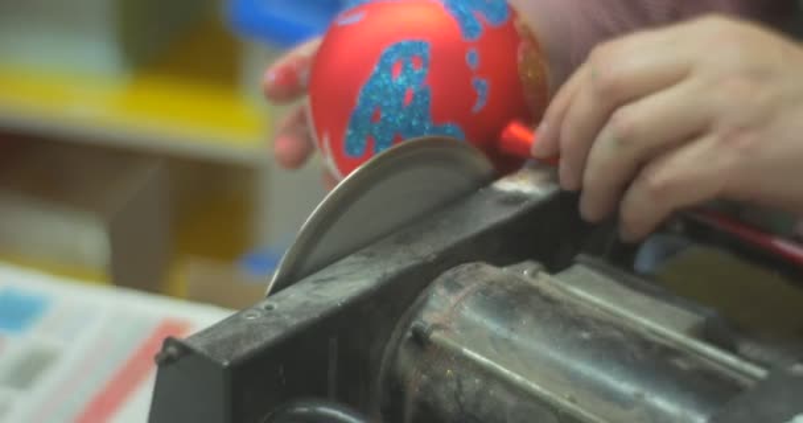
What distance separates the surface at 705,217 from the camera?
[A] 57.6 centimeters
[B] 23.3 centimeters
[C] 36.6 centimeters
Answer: A
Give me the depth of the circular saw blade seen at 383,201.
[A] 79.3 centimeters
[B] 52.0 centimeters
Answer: B
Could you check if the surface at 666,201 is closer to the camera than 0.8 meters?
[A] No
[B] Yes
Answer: B
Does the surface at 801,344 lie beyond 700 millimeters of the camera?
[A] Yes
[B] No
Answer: B
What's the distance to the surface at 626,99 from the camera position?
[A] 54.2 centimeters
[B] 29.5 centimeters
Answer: A
